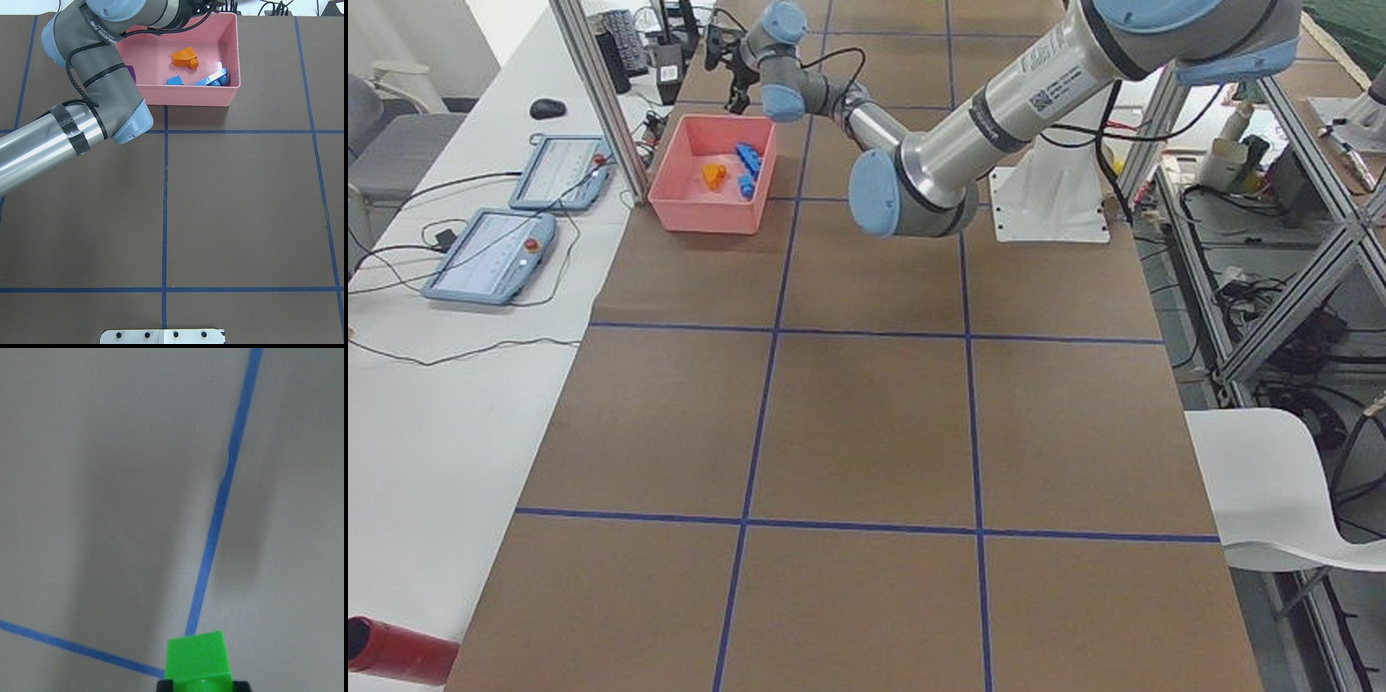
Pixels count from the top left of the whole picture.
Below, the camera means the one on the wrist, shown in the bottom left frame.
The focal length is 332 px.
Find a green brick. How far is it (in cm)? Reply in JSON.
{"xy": [197, 658], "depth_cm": 16.1}
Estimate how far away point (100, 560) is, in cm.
31.3
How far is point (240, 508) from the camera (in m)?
0.286
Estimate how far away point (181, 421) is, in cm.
28.3
